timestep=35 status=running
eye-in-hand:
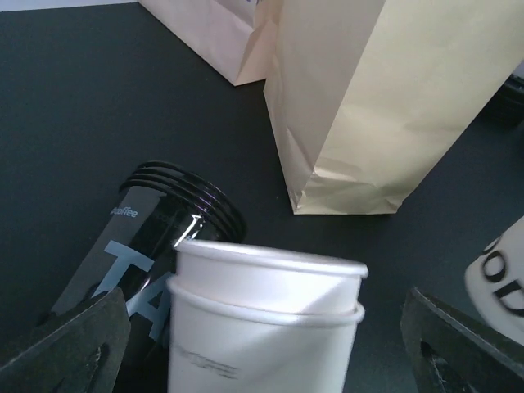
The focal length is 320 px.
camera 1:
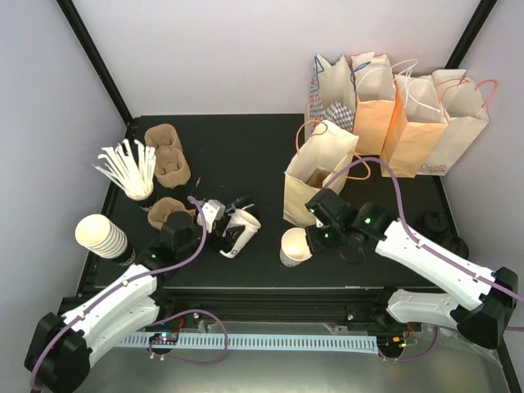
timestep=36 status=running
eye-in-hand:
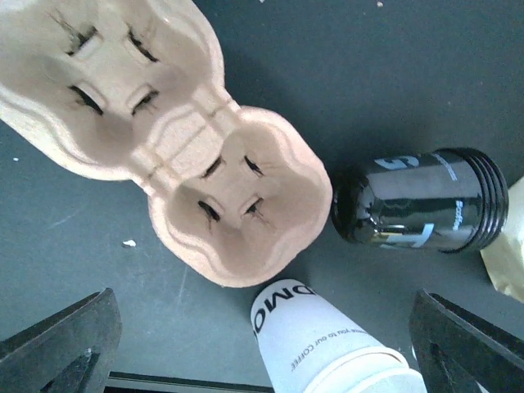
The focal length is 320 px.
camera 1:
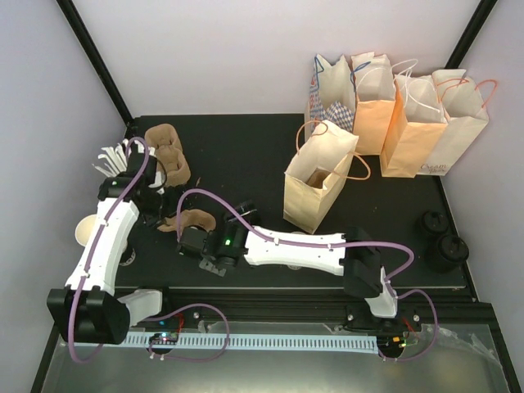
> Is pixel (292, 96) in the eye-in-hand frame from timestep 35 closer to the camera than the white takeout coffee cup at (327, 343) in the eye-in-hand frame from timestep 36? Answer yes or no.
No
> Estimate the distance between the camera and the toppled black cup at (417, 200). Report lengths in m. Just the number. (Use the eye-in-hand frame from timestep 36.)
0.225
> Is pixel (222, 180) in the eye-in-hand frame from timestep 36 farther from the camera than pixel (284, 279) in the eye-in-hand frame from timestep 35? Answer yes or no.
Yes
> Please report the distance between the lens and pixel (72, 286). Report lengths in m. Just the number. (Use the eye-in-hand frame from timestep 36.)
0.232
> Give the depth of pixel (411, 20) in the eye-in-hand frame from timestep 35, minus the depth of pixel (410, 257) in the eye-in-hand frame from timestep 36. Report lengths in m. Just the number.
-0.158
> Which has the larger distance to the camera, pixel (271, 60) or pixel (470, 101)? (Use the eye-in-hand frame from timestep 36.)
pixel (470, 101)
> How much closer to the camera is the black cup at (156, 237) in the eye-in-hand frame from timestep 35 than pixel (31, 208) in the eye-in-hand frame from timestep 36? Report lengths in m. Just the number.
0.040
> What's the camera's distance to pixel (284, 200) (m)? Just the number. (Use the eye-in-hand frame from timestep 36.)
0.238
